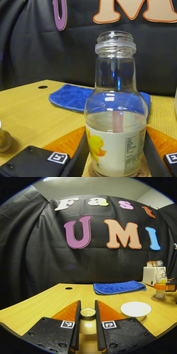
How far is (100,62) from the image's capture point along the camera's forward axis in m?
0.109

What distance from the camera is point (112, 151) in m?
0.094

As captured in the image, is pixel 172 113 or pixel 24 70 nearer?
pixel 172 113

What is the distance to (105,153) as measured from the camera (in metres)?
0.097

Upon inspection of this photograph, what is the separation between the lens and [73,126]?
11.04 inches

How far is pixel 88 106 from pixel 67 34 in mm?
569

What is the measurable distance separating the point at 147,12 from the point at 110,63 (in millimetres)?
429

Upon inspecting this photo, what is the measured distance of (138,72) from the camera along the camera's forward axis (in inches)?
17.19

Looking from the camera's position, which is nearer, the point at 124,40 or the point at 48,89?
the point at 124,40

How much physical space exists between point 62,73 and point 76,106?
1.233 ft

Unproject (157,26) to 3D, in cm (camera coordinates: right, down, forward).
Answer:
(25.1, -26.8, 32.1)

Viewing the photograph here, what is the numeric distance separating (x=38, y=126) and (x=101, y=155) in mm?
235

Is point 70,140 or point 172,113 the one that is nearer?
point 70,140

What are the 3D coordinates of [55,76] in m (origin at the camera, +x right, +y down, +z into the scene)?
(-0.217, -0.083, 0.716)

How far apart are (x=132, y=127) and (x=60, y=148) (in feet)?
0.241

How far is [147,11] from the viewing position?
313mm

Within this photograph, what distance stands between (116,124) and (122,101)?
0.024 m

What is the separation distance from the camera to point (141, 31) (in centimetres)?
36.3

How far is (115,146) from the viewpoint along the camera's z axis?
9.2 centimetres

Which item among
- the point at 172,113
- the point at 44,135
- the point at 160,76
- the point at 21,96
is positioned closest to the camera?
the point at 44,135

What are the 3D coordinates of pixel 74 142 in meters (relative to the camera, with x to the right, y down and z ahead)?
(-0.018, 0.064, 0.110)

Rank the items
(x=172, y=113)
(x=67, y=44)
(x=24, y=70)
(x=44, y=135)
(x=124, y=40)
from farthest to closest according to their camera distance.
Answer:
(x=24, y=70), (x=67, y=44), (x=172, y=113), (x=44, y=135), (x=124, y=40)

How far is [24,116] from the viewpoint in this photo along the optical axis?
31.9 cm
